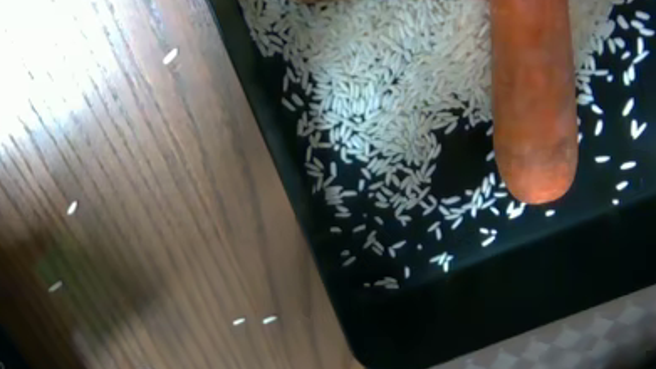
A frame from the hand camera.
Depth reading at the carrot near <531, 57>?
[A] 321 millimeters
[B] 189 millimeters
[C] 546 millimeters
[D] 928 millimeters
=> B
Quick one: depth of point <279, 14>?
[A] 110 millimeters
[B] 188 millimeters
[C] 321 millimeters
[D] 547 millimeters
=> B
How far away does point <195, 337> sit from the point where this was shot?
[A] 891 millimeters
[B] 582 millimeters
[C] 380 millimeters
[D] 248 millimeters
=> D
